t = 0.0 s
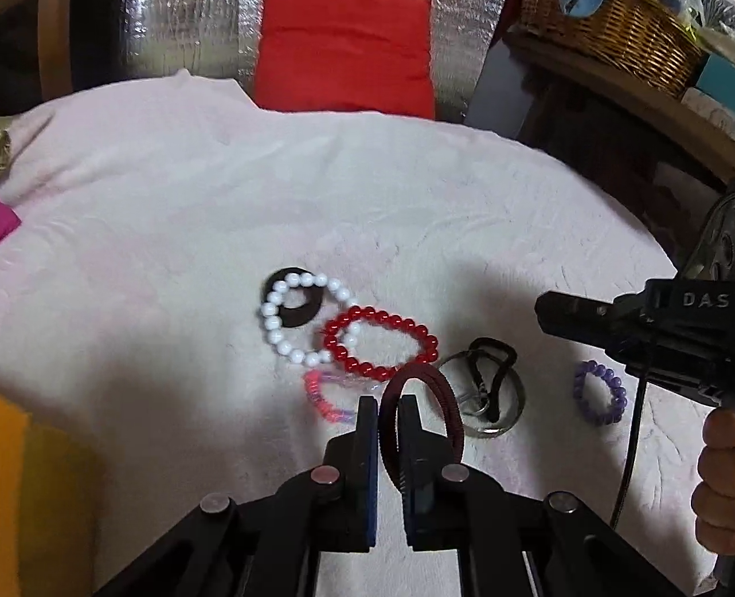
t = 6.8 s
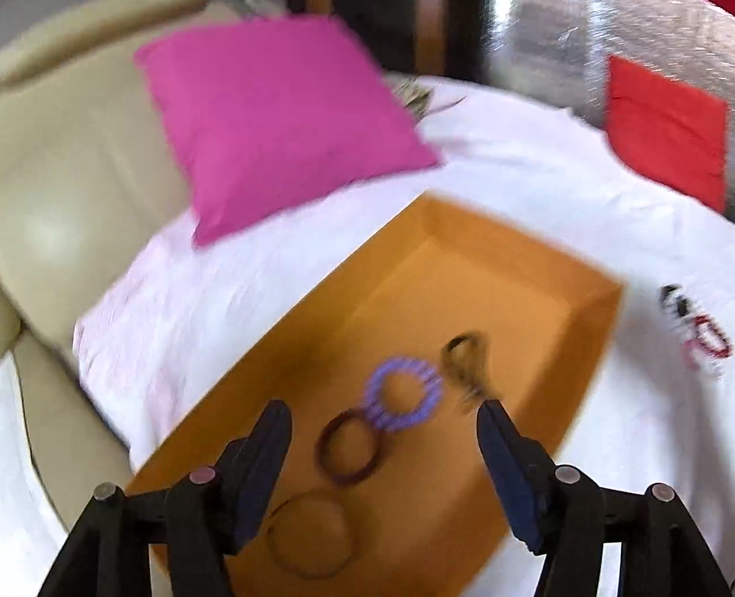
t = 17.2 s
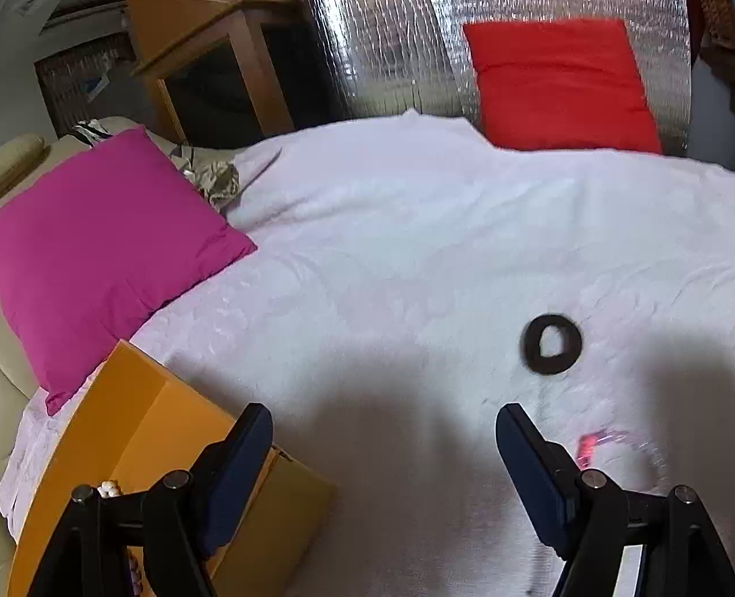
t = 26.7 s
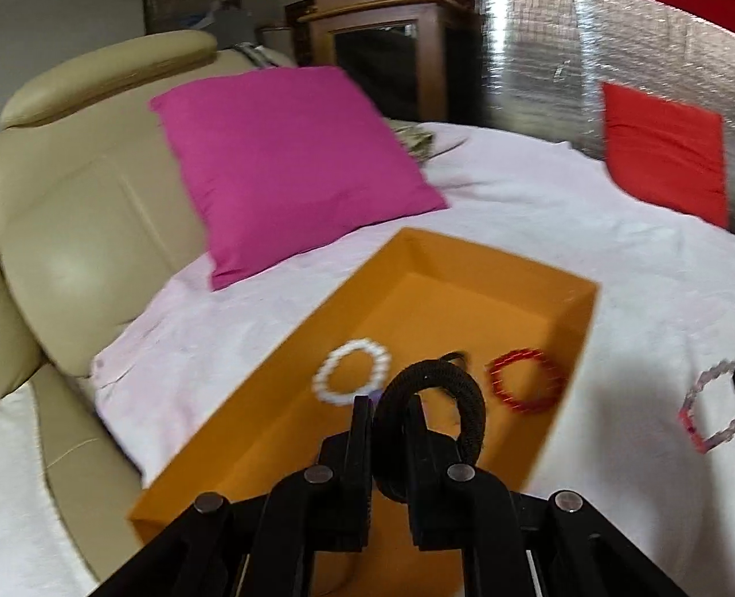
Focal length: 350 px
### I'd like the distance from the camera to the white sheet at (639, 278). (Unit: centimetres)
~36.0 centimetres

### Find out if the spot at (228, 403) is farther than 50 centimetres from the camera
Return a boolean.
False

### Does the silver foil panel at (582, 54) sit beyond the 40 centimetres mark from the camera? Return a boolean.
True

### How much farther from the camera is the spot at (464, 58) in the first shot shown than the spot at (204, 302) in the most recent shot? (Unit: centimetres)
36.2 centimetres

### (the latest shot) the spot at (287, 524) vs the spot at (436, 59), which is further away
The spot at (436, 59)

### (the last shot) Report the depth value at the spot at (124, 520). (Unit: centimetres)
~21.4 centimetres

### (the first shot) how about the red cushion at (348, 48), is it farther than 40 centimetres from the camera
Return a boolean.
True

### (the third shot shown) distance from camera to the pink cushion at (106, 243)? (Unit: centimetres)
~37.5 centimetres

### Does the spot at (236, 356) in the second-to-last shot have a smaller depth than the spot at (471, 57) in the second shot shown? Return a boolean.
True

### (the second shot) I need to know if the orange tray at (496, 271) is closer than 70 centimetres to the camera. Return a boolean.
True

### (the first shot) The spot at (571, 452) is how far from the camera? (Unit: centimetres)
~18.3 centimetres

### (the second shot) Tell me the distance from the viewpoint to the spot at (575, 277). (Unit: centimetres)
~25.8 centimetres

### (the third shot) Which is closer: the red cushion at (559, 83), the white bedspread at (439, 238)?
The white bedspread

